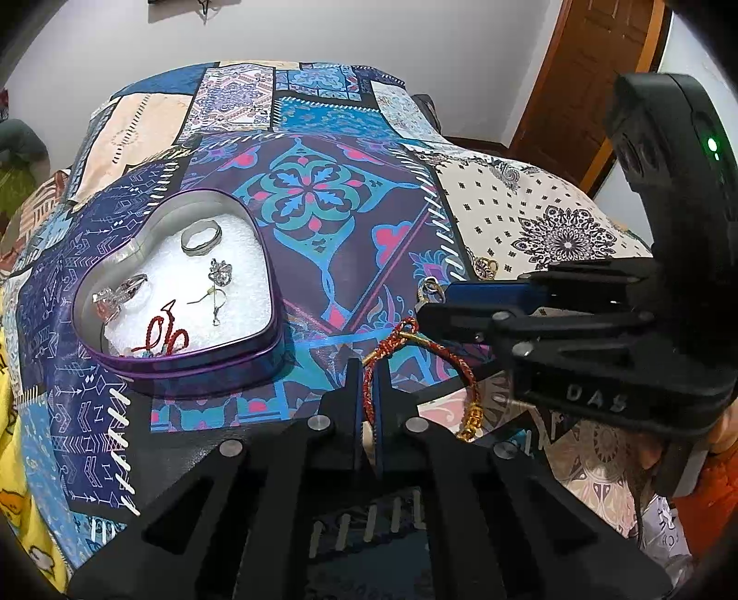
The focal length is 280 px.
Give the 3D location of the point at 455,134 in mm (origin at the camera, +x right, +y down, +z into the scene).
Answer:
(590, -1137, 1677)

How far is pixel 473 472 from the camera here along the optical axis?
0.202 feet

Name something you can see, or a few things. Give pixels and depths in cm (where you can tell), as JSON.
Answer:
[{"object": "wooden door", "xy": [586, 78]}, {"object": "purple heart-shaped tin", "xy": [193, 364], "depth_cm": 8.2}]

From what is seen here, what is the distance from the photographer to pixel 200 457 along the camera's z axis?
80 millimetres

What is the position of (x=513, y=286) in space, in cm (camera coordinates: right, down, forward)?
(7.5, -0.6, 13.5)

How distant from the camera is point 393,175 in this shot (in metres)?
0.20

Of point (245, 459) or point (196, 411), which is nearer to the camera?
point (245, 459)

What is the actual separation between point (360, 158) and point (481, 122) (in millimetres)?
2010

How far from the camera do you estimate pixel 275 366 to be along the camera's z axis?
0.351ft

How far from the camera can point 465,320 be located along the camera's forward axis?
0.12m

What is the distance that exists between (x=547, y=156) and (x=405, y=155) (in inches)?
75.85

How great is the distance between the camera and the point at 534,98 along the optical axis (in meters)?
1.39

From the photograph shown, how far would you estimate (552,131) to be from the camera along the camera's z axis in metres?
1.38

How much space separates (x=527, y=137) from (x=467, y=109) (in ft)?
1.68

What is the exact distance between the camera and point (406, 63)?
3.697 feet

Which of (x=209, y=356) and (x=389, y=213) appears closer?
(x=209, y=356)

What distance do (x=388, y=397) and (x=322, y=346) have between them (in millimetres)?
45

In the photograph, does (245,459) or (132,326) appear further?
(132,326)
